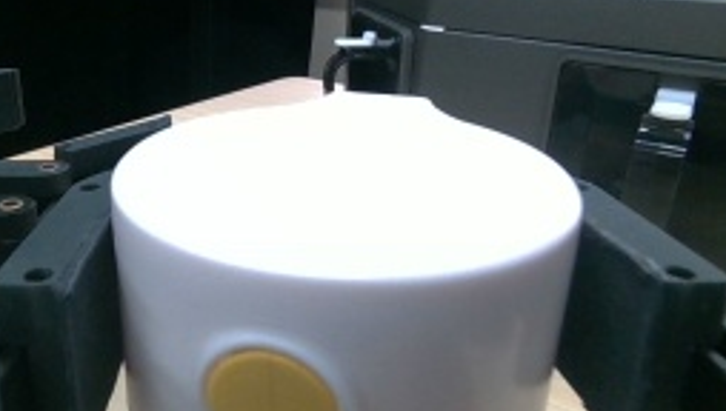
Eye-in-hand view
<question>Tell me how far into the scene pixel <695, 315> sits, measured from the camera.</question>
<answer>7.8 centimetres</answer>
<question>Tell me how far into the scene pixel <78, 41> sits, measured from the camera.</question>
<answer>134.3 centimetres</answer>
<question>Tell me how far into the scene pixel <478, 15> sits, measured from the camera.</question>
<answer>27.3 centimetres</answer>
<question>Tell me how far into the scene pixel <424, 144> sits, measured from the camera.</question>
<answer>9.1 centimetres</answer>
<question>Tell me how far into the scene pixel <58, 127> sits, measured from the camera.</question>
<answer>135.7 centimetres</answer>
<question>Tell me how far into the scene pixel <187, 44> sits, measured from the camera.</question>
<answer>164.2 centimetres</answer>
